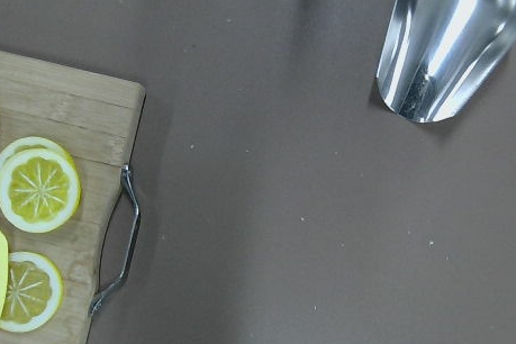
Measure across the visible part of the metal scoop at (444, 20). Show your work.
Actual size ≈ 9.2 cm
Opposite edges: (393, 4), (512, 43)
Apparent size = √((512 - 393)² + (43 - 4)²) = 125 px
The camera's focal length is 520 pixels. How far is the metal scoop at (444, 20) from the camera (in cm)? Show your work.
Distance = focal length · actual size / apparent size = 520 · 9.2 / 125 = 38.3 cm
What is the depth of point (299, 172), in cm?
40.7
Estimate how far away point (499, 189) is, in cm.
41.0
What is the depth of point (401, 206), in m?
0.41
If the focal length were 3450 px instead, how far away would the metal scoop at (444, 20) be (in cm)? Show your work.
Distance = focal length · actual size / apparent size = 3450 · 9.2 / 125 = 253.9 cm
